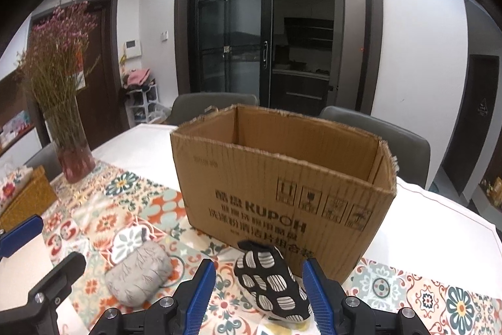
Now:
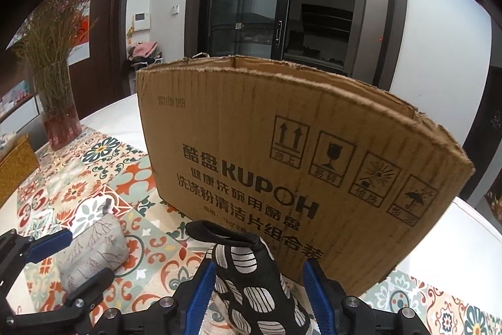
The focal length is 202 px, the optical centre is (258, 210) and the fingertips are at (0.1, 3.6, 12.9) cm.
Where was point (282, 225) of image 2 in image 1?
[286, 238]
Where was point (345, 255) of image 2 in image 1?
[327, 253]
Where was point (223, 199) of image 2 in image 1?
[246, 224]
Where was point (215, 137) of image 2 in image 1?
[240, 187]
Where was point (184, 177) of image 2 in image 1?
[215, 210]
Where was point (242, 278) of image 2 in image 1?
[266, 271]
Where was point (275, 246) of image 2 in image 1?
[282, 251]
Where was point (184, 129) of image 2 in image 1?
[217, 180]
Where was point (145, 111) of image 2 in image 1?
[181, 164]
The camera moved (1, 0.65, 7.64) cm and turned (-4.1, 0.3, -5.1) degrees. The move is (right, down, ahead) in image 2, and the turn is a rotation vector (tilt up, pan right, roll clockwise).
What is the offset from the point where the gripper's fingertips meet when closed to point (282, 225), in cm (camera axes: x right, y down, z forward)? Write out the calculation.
Match in image 1: (286, 238)
Lens distortion: small
Without the rotation = (286, 238) rotated by (4.1, -0.3, 5.1) degrees = (283, 226)
Parallax in x = 283 − 282 = 1 px, too small to triangulate
Estimated depth ≈ 12.6 cm
Right of the camera = (x − centre x) × depth ÷ focal length = (282 − 258) × 12.6 ÷ 202 = 1.5 cm
Down from the camera = (y − centre y) × depth ÷ focal length = (225 − 210) × 12.6 ÷ 202 = 0.9 cm
Offset = (right, down, depth) − fingertips = (1.5, 0.9, 12.6) − (0.1, 3.6, 12.9) = (1.4, -2.7, -0.3) cm
Between the fingers? no
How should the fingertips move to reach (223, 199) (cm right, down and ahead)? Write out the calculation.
Match in image 1: (246, 224)
Lens distortion: small
Without the rotation = (246, 224) rotated by (4.1, -0.3, 5.1) degrees = (244, 208)
Parallax in x = 244 − 223 = 21 px
Pixels from centre = 244 − 258 = -14 px
Depth = (focal length × move right − pixels from centre × move ahead) ÷ parallax = (202 × 1 − (-14) × 7.64) ÷ 21 = (202 − (-106.96)) ÷ 21 = 308.96 ÷ 21 = 14.7 cm
Right of the camera = (x − centre x) × depth ÷ focal length = (223 − 258) × 14.7 ÷ 202 = -2.5 cm
Down from the camera = (y − centre y) × depth ÷ focal length = (199 − 210) × 14.7 ÷ 202 = -0.8 cm
Offset = (right, down, depth) − fingertips = (-2.5, -0.8, 14.7) − (0.1, 3.6, 12.9) = (-2.6, -4.4, 1.8) cm
Between the fingers? no
